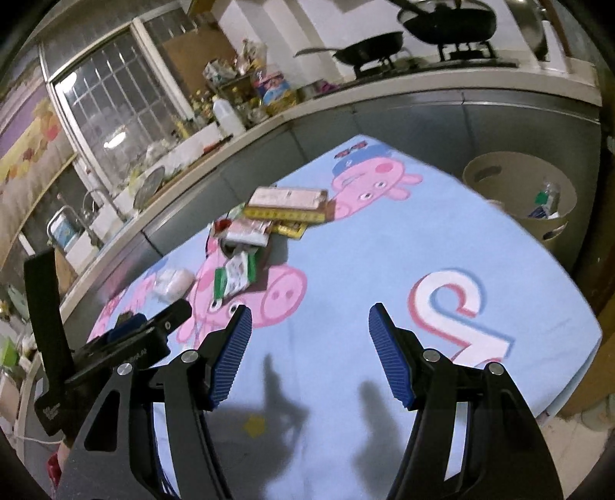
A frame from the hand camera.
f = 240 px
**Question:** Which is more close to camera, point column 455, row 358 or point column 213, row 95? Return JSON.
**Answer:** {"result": "point column 455, row 358"}

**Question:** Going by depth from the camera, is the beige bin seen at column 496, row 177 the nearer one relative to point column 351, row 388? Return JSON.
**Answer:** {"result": false}

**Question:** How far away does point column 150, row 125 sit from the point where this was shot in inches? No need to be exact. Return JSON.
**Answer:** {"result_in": 45}

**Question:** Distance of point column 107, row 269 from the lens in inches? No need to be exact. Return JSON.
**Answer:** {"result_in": 26}

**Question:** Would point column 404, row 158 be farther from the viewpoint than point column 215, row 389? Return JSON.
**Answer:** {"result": true}

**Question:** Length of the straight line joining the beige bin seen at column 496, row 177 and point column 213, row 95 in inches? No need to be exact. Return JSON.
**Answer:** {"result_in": 57}

